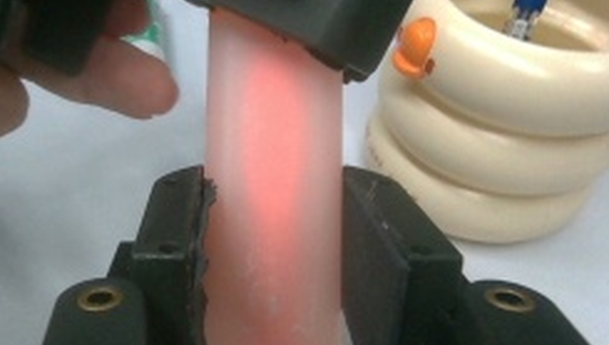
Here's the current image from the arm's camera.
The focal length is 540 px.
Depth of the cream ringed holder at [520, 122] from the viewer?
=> ~20.3 centimetres
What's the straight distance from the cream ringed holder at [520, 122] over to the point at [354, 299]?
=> ~13.7 centimetres
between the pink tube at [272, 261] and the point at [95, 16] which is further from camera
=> the point at [95, 16]
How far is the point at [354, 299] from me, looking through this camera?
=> ~8.9 centimetres
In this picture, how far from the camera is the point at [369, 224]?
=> ~8.5 centimetres
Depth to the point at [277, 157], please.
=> ~8.9 centimetres
